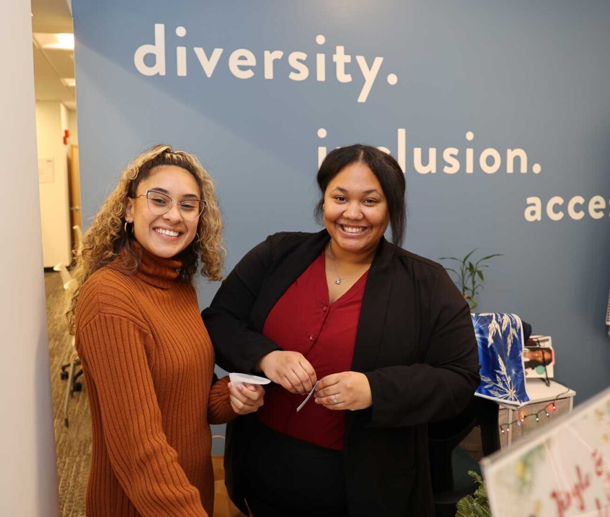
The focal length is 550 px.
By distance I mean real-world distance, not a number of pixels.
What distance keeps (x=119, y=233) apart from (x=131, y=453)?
56 cm

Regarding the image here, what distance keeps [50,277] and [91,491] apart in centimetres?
917

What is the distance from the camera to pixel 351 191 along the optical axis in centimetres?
159

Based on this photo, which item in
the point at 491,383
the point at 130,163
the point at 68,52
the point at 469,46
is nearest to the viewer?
the point at 130,163

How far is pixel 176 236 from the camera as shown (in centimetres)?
146

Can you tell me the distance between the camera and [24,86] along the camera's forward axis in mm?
1308

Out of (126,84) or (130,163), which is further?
(126,84)

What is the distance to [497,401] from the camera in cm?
276

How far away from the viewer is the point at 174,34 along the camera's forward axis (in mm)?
2980

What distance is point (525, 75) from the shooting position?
3.52 metres

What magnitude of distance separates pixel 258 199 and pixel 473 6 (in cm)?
177

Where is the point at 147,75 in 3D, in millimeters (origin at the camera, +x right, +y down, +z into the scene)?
(-845, -983, 2973)

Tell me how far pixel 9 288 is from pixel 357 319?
0.89m

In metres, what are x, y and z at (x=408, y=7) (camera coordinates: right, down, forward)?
(0.61, -1.49, 3.29)

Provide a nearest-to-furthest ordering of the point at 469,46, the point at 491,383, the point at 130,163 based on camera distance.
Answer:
the point at 130,163 < the point at 491,383 < the point at 469,46

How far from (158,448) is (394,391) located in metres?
0.60

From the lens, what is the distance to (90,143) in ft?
9.73

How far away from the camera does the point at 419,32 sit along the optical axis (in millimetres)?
3320

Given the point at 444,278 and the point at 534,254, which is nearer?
the point at 444,278

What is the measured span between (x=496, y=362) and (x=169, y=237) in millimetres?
1993

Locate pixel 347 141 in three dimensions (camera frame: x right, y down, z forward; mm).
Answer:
(254, -699, 3309)

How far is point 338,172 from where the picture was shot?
5.37 feet

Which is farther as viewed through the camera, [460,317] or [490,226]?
[490,226]
